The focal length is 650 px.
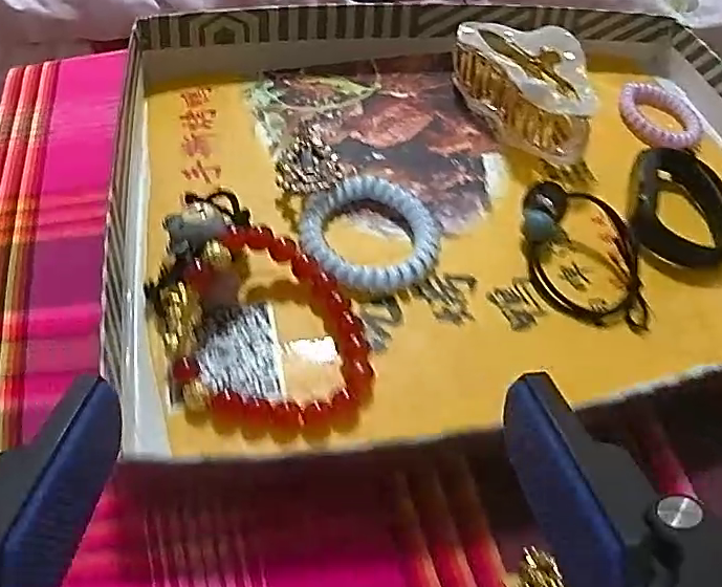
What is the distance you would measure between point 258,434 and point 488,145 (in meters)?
0.175

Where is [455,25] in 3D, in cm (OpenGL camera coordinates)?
(5.3, 14.4, -32.7)

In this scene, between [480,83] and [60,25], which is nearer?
[480,83]

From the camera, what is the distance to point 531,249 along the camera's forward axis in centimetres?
24.9

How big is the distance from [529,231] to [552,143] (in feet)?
0.181

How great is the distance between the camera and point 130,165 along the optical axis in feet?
0.813

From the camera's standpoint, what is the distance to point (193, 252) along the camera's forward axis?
215 mm

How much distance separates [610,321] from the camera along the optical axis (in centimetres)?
23.7

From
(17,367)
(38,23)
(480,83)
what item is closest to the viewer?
(17,367)

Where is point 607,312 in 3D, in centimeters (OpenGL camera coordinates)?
(9.5, -0.9, -23.6)

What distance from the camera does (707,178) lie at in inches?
10.75

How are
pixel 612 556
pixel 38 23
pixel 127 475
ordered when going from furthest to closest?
pixel 38 23
pixel 127 475
pixel 612 556

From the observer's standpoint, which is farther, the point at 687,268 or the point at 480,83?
the point at 480,83

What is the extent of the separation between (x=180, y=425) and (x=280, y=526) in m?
0.045

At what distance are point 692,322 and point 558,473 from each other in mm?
180

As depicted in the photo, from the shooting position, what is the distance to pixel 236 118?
0.952ft

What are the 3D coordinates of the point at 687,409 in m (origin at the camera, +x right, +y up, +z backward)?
(0.123, -0.047, -0.219)

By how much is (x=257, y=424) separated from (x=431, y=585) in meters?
0.074

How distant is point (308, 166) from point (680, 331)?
0.171 m

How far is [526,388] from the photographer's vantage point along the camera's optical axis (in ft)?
0.372

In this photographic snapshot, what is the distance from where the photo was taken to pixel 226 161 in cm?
27.1

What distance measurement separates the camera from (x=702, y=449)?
20.9 cm

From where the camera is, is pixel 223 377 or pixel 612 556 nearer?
pixel 612 556
